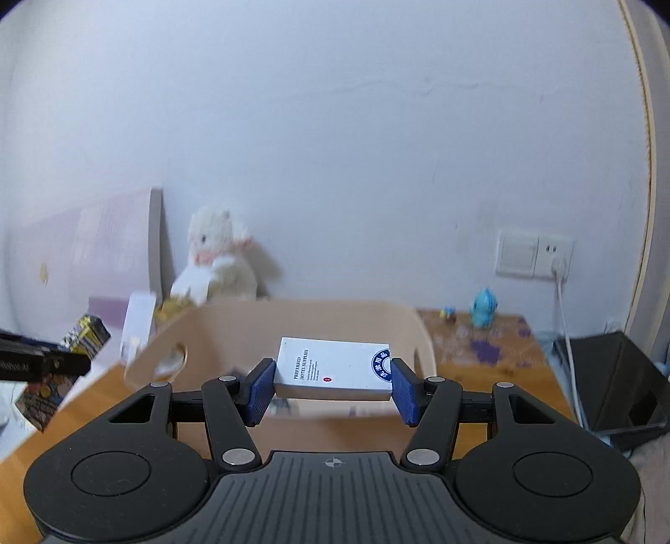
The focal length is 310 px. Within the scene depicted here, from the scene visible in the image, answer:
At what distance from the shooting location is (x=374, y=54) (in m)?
0.459

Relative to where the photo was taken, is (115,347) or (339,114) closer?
(339,114)

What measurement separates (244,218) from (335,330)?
38.6 centimetres

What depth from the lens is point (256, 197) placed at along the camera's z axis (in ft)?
2.055

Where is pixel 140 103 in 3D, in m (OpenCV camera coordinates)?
(-0.523, -0.510, 0.600)

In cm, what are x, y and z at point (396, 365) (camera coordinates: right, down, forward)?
(2.6, 3.1, 13.1)

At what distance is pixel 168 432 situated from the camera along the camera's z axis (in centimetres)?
6.3

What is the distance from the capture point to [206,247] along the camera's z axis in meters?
0.575

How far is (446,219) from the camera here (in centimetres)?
55.2

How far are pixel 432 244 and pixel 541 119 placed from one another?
34.3cm

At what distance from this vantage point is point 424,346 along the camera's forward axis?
295 millimetres

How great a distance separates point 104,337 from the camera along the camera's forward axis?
201 millimetres

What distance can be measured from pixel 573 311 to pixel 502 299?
7.23 inches

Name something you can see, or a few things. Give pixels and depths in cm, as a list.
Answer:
- flat white box (333, 368): 13.5 cm

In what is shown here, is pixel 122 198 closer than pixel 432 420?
No

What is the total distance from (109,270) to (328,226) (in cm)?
63.2

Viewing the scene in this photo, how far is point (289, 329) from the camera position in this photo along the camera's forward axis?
40.3 cm

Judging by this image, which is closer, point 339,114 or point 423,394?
point 423,394
